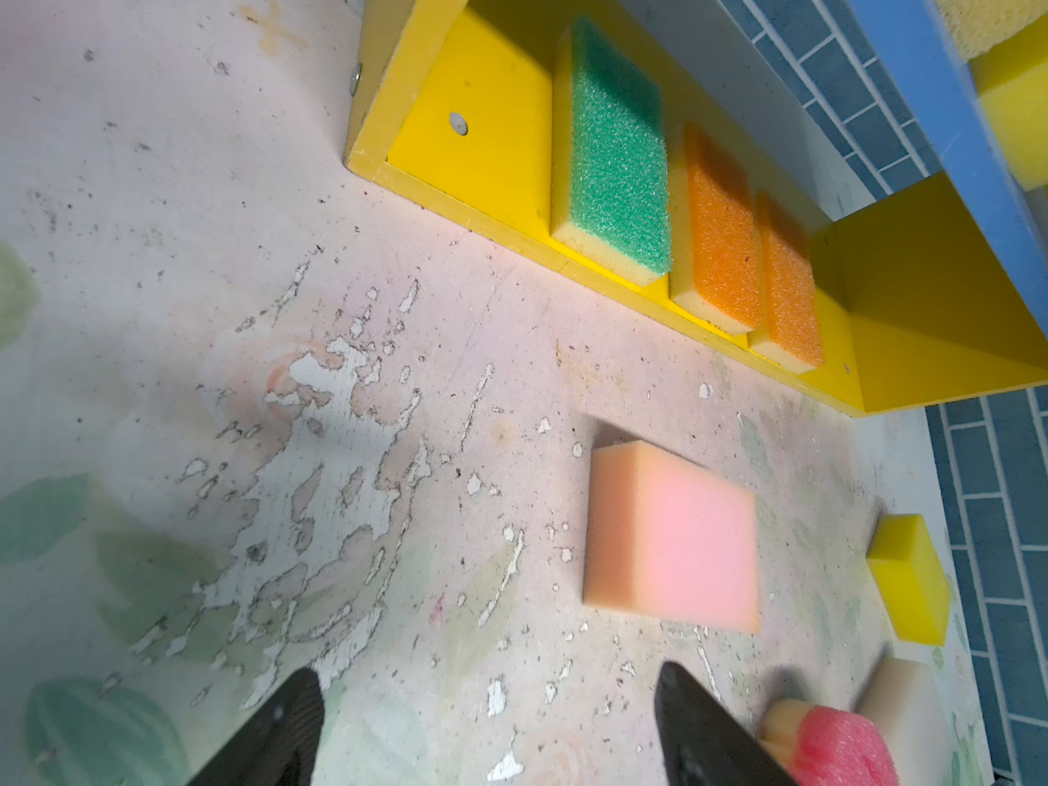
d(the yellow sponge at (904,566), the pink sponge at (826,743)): 9 inches
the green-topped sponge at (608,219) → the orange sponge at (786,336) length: 7 inches
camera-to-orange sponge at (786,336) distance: 12 inches
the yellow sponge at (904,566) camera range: 15 inches
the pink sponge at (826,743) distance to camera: 10 inches
